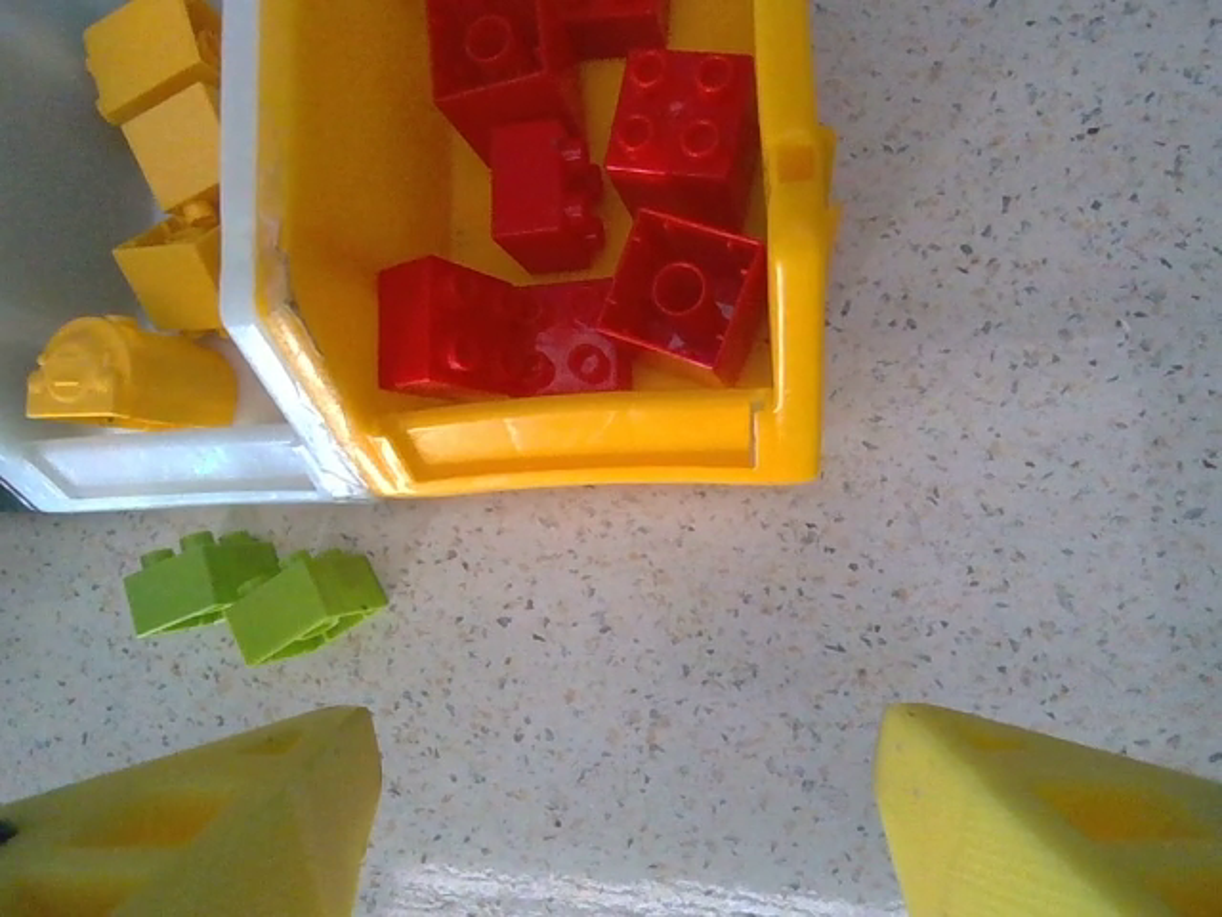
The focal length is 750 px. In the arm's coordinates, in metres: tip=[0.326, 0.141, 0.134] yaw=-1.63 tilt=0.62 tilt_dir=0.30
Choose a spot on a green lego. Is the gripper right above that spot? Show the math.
Green lego: at (180, 591)
Where the gripper would land: (731, 636)
Gap right in the picture ≈ -0.159 m
Gap up in the picture ≈ 0.015 m
Picture right, in the arm's axes = (cos(yaw), sin(yaw)) = (cos(-1.63), sin(-1.63)) = (-0.059, -0.998)
Picture up, in the arm's axes = (-sin(yaw), cos(yaw)) = (0.998, -0.059)
Move = gap right * picture right + gap up * picture up = -0.159 * (-0.059, -0.998) + 0.015 * (0.998, -0.059) = (0.024, 0.158) m
New position = tip + move = (0.326, 0.141) + (0.024, 0.158) = (0.350, 0.299) m
Length of the move = sqrt(0.024^2 + 0.158^2) = 0.160 m
Lined up (within 0.02 m)? 0.160 >= 0.02, so no
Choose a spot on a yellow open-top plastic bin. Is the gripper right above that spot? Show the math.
Yellow open-top plastic bin: at (358, 182)
Where the gripper would land: (731, 636)
Gap right in the picture ≈ -0.083 m
Gap up in the picture ≈ 0.117 m
Picture right, in the arm's axes = (cos(yaw), sin(yaw)) = (cos(-1.63), sin(-1.63)) = (-0.059, -0.998)
Picture up, in the arm's axes = (-sin(yaw), cos(yaw)) = (0.998, -0.059)
Move = gap right * picture right + gap up * picture up = -0.083 * (-0.059, -0.998) + 0.117 * (0.998, -0.059) = (0.122, 0.076) m
New position = tip + move = (0.326, 0.141) + (0.122, 0.076) = (0.448, 0.217) m
Length of the move = sqrt(0.122^2 + 0.076^2) = 0.144 m
Lined up (within 0.02 m)? 0.144 >= 0.02, so no
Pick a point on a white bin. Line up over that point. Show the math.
White bin: at (73, 191)
Where the gripper would land: (731, 636)
Gap right in the picture ≈ -0.202 m
Gap up in the picture ≈ 0.141 m
Picture right, in the arm's axes = (cos(yaw), sin(yaw)) = (cos(-1.63), sin(-1.63)) = (-0.059, -0.998)
Picture up, in the arm's axes = (-sin(yaw), cos(yaw)) = (0.998, -0.059)
Move = gap right * picture right + gap up * picture up = -0.202 * (-0.059, -0.998) + 0.141 * (0.998, -0.059) = (0.153, 0.193) m
New position = tip + move = (0.326, 0.141) + (0.153, 0.193) = (0.479, 0.334) m
Length of the move = sqrt(0.153^2 + 0.193^2) = 0.246 m
Lined up before moving (within 0.02 m)? 0.246 >= 0.02, so no
